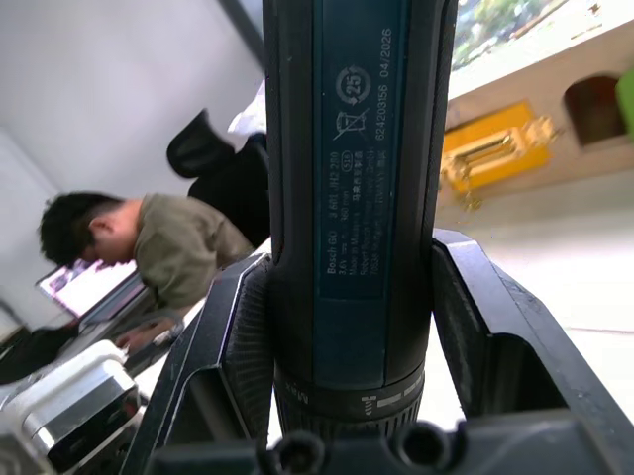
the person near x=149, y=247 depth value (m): 1.021
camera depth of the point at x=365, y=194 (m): 0.069
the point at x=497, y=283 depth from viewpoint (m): 0.066
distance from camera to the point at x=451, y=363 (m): 0.073
